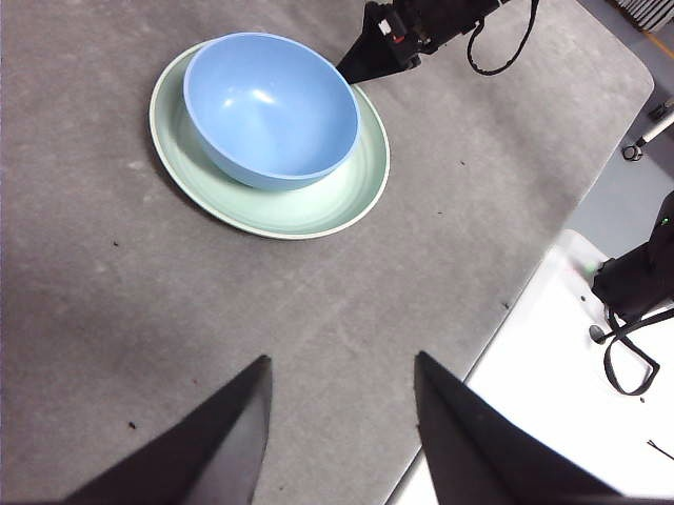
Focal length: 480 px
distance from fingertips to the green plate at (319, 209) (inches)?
The green plate is 11.5 inches away.

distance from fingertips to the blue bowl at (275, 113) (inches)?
The blue bowl is 14.0 inches away.

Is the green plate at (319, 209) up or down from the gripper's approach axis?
The gripper should go down.

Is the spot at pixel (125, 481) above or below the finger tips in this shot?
In the shot, the spot at pixel (125, 481) is below the finger tips.

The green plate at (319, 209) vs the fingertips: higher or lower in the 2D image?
The green plate at (319, 209) is higher in the 2D image.

